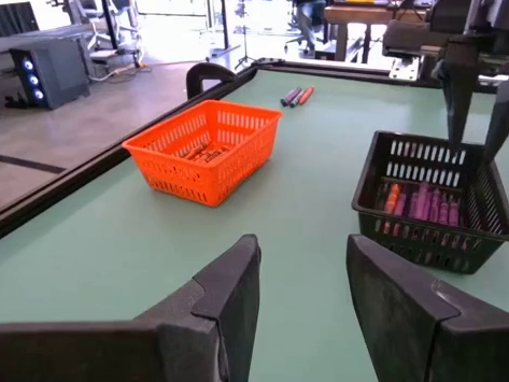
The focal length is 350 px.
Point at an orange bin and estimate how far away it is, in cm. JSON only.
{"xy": [232, 128], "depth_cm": 46.5}
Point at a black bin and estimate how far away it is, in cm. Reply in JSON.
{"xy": [410, 159], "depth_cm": 39.5}
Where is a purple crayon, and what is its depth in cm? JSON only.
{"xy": [436, 193], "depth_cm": 37.1}
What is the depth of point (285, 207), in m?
0.374
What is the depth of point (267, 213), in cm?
36.5
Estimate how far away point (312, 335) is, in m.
0.245
